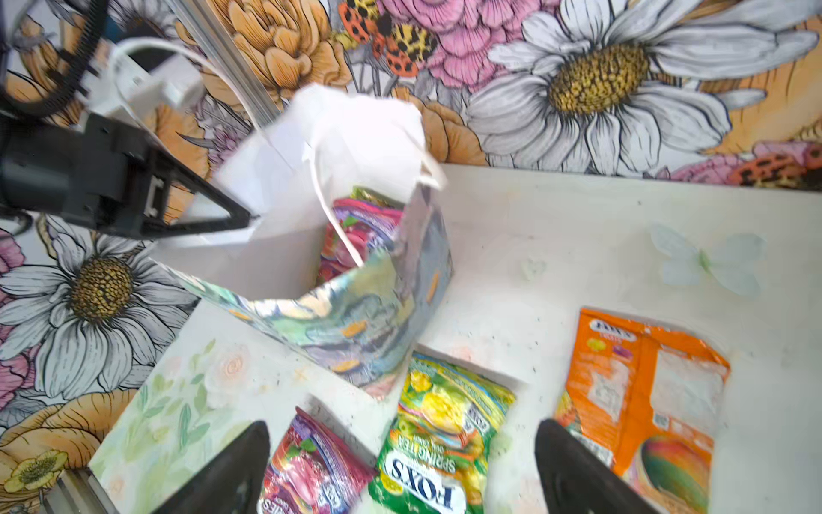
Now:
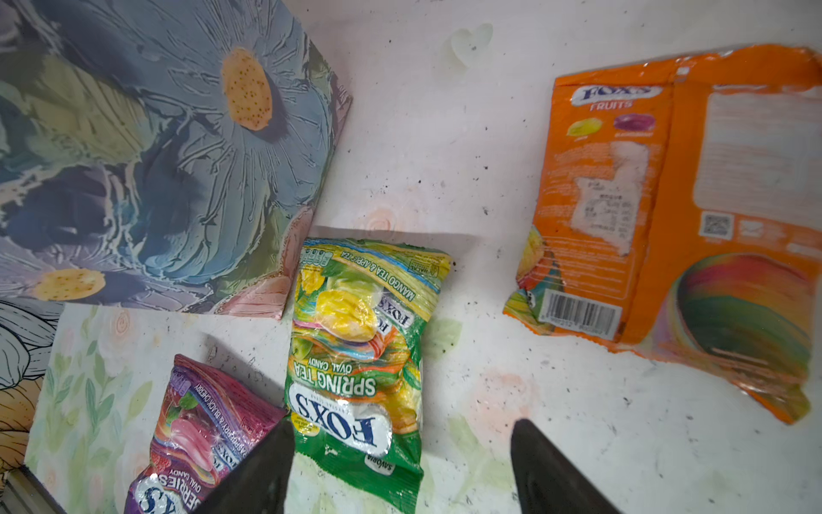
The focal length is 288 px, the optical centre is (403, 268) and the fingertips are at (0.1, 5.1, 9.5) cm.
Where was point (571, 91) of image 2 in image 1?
[590, 319]
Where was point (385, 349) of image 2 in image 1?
[468, 442]
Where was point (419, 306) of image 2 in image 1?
[494, 420]
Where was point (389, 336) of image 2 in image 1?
[471, 435]
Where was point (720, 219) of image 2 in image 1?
[662, 417]
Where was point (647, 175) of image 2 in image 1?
[627, 383]
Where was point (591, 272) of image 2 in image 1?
[597, 427]
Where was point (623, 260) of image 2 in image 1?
[614, 425]
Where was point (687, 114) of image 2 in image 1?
[648, 356]
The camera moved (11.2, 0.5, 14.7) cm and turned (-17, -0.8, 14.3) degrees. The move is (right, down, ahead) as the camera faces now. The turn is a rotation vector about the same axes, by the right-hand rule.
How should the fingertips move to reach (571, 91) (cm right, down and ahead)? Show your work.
Same point in image 1: (590, 319)
Lens distortion: small, but non-square pixels can throw off triangulation
Estimated depth: about 18.1 cm
Right of the camera: about 10.6 cm
Down from the camera: about -10.4 cm
From the fingertips = (right, down, depth) - fingertips = (10.6, -10.4, 18.1) - (0.1, 5.1, 9.5) = (10.5, -15.5, 8.6) cm
Between the fingers? no
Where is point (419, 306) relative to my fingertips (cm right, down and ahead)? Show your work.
Same point in image 1: (494, 420)
Lens distortion: small
Corrected for the turn = (494, 420) rotated by (17, 0.8, -14.3) degrees = (512, 300)
Parallax in x = 512 - 419 = 93 px
Pixels from centre = 512 - 403 = 109 px
Depth = (focal length * move right - pixels from centre * move ahead) / parallax = (288 * 11.2 - 109 * 14.7) / 93 = (3225.6 - 1602.3) / 93 = 1623.3 / 93 = 17.5 cm
Right of the camera: about 1.0 cm
Down from the camera: about 2.1 cm
From the fingertips = (right, down, depth) - fingertips = (1.0, 2.1, 17.5) - (0.1, 5.1, 9.5) = (0.9, -3.0, 8.0) cm
Between the fingers? no
